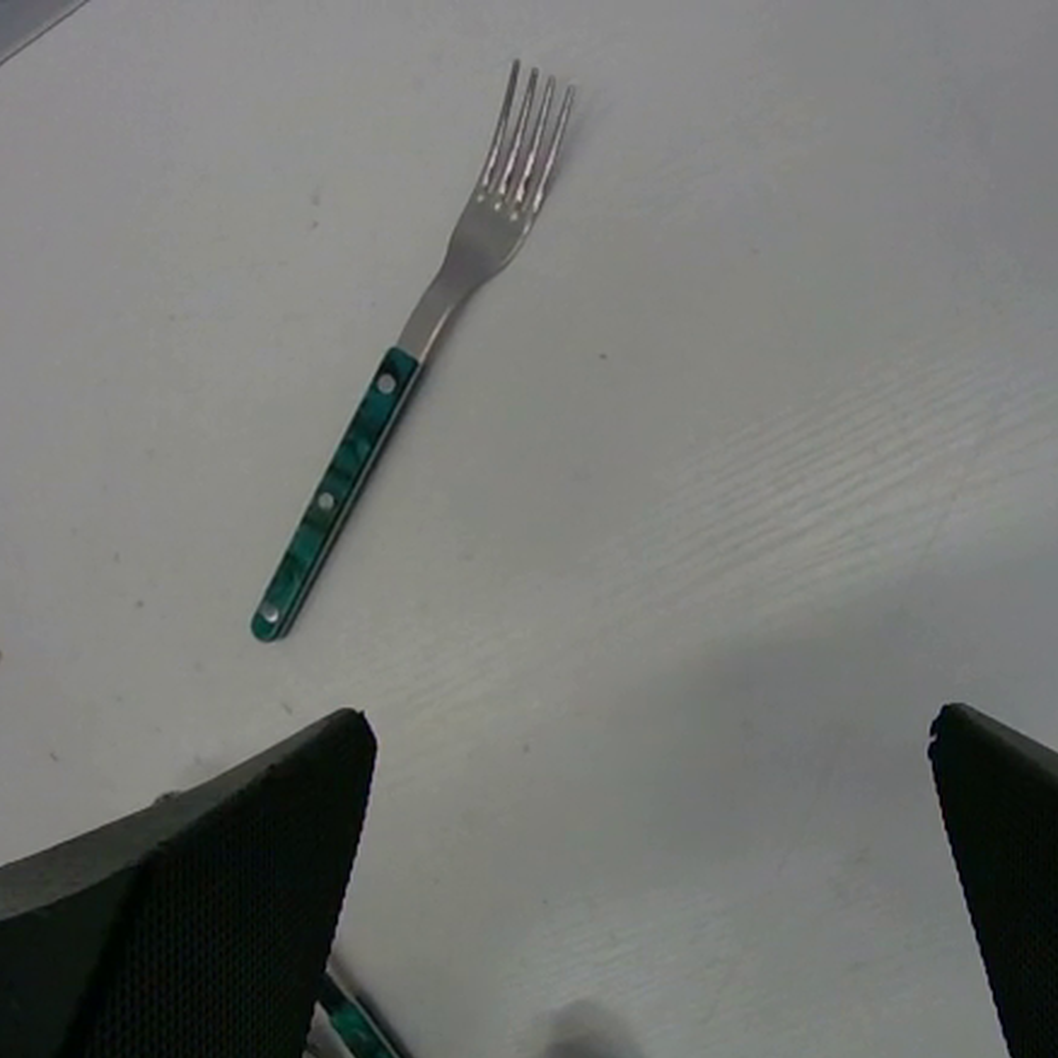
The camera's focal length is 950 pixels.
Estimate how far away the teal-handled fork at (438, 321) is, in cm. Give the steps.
Real size ≈ 17.6 cm
Edges: (330, 552), (553, 80)
Size in the image = √((553 - 330)² + (552 - 80)²) = 522 px
Distance = focal length · real size / size in the image = 950 · 17.6 / 522 = 32.0 cm
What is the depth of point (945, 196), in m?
0.291
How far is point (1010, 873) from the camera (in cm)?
11.7
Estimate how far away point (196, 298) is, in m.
0.351
